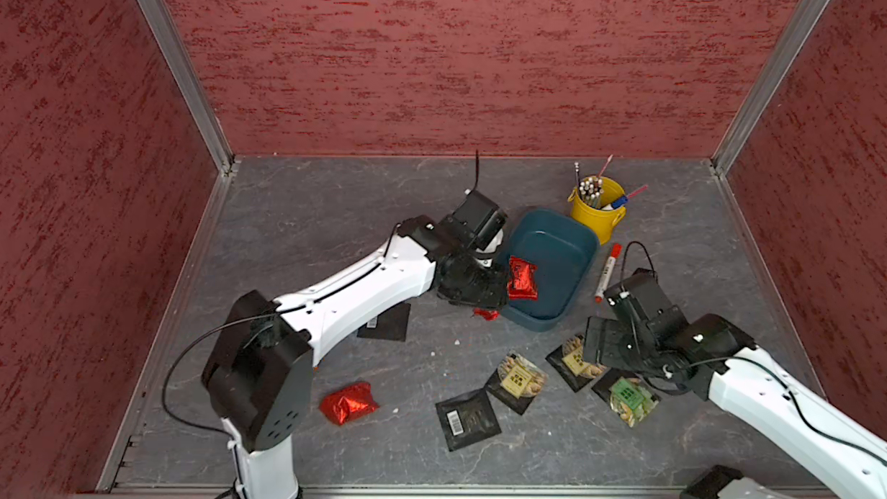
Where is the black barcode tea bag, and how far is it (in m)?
(466, 418), 0.858 m
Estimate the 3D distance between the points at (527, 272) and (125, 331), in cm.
71.2
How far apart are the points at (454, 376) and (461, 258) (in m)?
0.361
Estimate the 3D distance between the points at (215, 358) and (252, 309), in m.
0.070
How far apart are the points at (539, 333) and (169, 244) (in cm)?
74.9
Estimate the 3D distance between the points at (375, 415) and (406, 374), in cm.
8.5
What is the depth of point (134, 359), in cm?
92.4
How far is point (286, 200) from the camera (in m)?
1.156
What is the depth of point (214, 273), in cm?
104.2
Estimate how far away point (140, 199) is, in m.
0.944
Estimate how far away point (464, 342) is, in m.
0.945
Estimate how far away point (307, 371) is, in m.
0.473
